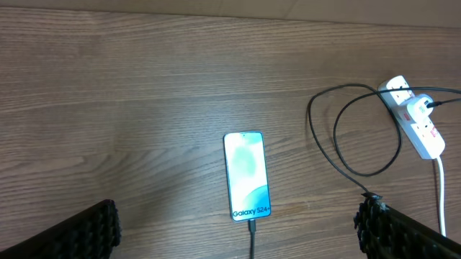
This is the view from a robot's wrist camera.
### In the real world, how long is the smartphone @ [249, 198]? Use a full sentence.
Measured along its longest side, the smartphone @ [249, 198] is about 15.7 centimetres.

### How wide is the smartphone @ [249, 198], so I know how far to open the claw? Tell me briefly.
Measured across, the smartphone @ [249, 198] comes to 7.2 centimetres.

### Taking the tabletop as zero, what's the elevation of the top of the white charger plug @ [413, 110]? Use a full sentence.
Measured up from the tabletop, the highest point of the white charger plug @ [413, 110] is at 6.0 centimetres.

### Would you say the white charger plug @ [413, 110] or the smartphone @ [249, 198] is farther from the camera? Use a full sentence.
Of the white charger plug @ [413, 110] and the smartphone @ [249, 198], the one sitting further away is the white charger plug.

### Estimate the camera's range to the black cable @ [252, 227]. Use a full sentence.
In this image, the depth of the black cable @ [252, 227] is roughly 42.3 centimetres.

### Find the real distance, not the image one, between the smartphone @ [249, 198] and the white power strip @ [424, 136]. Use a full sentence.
The smartphone @ [249, 198] and the white power strip @ [424, 136] sit about 43.5 centimetres from each other.

